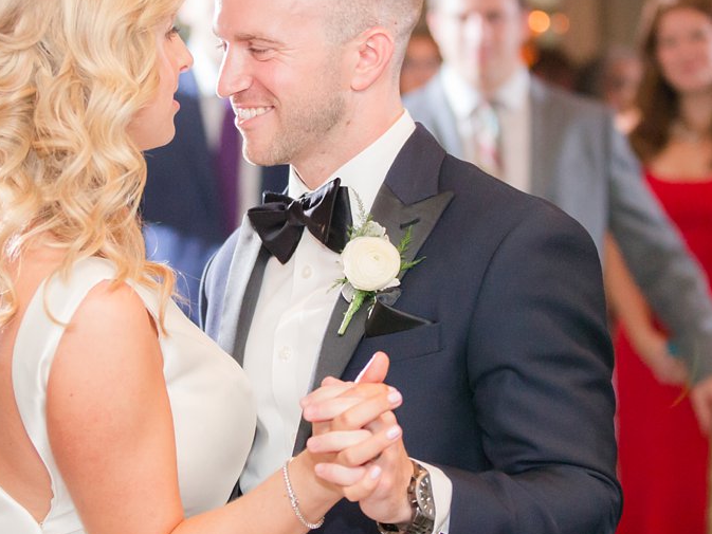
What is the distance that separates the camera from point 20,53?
1.82 m

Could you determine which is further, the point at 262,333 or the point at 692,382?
the point at 692,382

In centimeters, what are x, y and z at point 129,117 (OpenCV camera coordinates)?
(-26, -17, 190)

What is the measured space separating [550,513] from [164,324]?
0.48 m

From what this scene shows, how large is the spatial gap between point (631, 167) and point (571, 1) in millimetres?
6035

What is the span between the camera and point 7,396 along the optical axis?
1.86 m

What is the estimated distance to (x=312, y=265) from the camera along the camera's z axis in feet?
7.02

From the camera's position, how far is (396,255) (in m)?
1.95

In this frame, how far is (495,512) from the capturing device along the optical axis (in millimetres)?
1840

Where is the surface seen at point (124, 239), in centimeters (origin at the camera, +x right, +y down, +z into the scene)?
(-27, -3, 191)

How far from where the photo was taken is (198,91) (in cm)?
448

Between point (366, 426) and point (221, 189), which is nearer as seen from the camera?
point (366, 426)

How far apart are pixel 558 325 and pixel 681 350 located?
233 cm

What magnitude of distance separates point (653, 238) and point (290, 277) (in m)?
2.04

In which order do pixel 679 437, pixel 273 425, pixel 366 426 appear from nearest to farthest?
pixel 366 426
pixel 273 425
pixel 679 437

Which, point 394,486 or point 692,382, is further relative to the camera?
point 692,382

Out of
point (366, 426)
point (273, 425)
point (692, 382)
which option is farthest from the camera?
point (692, 382)

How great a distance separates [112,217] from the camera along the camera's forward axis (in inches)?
75.3

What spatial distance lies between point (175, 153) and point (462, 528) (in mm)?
2705

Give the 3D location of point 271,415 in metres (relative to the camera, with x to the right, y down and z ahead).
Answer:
(-0.11, 0.19, 2.10)

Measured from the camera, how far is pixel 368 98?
2155 millimetres

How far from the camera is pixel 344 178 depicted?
2158mm

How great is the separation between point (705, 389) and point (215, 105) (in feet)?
4.86
